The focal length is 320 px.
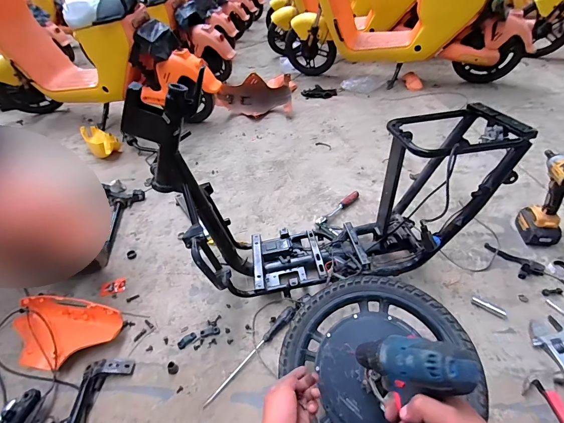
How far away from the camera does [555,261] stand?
35.94 inches

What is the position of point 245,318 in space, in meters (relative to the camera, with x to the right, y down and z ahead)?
(-0.098, 0.288, 0.866)

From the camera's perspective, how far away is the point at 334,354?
0.636 metres

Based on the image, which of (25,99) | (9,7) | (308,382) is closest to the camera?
(308,382)

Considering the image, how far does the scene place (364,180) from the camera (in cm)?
131.8

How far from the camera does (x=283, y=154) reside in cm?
153.6

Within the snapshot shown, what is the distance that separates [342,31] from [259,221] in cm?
147.2

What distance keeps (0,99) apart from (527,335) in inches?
115.59

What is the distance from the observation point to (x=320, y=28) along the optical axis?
2071 mm

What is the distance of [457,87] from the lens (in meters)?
2.051

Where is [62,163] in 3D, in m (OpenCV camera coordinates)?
(-0.558, -0.123, 0.814)

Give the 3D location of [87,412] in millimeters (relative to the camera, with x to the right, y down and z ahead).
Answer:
(-426, 441, 701)

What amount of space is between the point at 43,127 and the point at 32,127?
0.108 meters

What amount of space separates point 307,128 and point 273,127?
0.621 feet

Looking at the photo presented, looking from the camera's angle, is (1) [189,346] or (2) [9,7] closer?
(1) [189,346]

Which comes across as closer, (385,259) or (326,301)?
(326,301)

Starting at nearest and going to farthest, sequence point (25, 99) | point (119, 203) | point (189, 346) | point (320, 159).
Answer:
point (189, 346), point (119, 203), point (320, 159), point (25, 99)

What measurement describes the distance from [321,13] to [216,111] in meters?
0.886

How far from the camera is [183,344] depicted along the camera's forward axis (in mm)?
818

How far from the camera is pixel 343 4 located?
1894 mm

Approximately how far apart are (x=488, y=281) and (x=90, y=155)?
1814mm

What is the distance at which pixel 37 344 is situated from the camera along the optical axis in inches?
32.33

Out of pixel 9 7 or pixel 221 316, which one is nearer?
pixel 221 316
